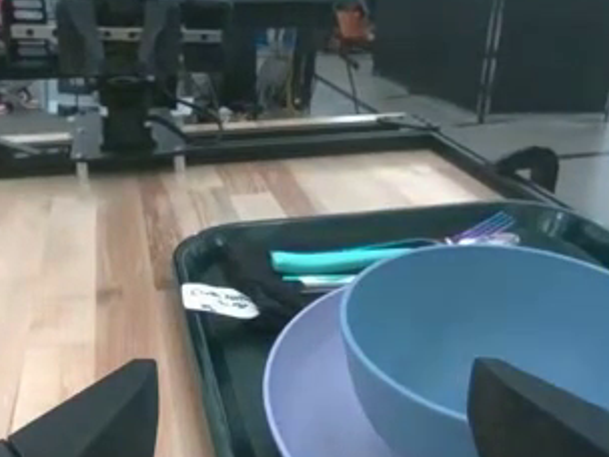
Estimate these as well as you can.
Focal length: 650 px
Say whether pixel column 591, row 33 sits closer to the lens than pixel column 261, row 271 does.
no
Camera distance of pixel column 485, row 141? A rough figure will do. Spell it out.
three hundred eighty-seven centimetres
Looking at this photo, would you say pixel column 525, row 63 is nearer to the camera than pixel column 7, row 221?
no
Of the two, pixel column 439, row 195 and pixel column 175, row 321, which one is farther back?
pixel column 439, row 195
How far is pixel column 7, row 221 away from pixel column 485, row 141? A rough figure will do. Spell it out.
three hundred fifty-seven centimetres
How far does pixel column 525, row 63 sit from pixel column 591, row 33? A rough figure will do. Spell it out.
forty-one centimetres
How far is it from pixel column 261, row 271 over to pixel column 175, row 321? A rough figure will do. Spell it out.
eight centimetres
